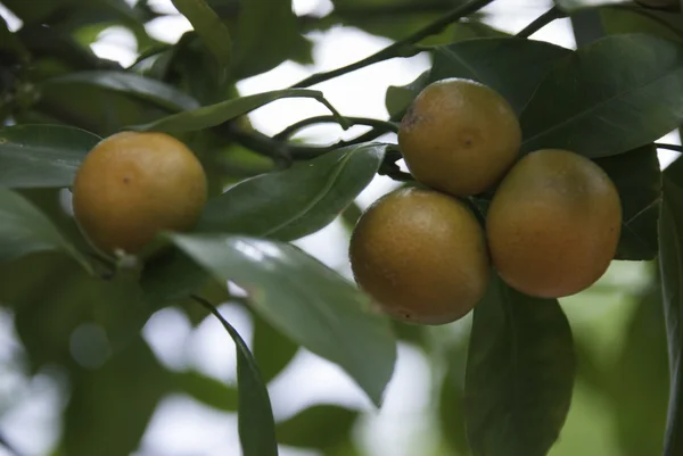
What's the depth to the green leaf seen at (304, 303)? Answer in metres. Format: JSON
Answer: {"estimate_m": 0.328}
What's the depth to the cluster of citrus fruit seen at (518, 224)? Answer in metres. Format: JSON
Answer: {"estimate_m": 0.398}
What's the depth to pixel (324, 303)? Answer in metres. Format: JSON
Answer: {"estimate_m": 0.333}
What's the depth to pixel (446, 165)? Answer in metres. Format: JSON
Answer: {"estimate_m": 0.410}
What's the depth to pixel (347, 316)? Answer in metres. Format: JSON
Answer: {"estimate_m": 0.332}
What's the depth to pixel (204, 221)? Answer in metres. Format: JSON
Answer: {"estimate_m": 0.386}
